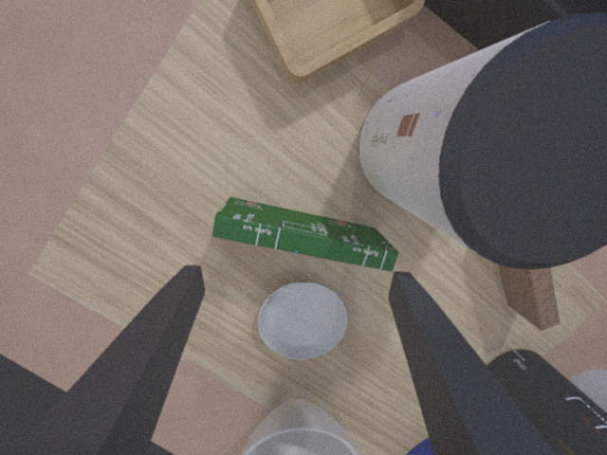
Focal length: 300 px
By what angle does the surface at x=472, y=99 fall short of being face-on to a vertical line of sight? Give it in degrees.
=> 45
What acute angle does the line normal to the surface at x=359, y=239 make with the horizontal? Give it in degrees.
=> 0
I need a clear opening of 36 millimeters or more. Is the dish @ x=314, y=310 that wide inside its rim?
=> Yes
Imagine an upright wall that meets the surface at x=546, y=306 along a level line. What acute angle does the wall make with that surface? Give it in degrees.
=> 90
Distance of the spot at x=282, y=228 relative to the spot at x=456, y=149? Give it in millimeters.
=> 91
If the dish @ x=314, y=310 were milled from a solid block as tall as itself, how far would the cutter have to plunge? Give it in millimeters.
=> 8
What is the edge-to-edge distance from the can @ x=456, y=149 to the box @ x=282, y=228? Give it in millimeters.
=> 22
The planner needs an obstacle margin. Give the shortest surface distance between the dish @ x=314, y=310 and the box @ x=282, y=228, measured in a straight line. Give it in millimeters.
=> 32
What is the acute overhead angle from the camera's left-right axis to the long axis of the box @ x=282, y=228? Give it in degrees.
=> 13
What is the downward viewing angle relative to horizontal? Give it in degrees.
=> 72
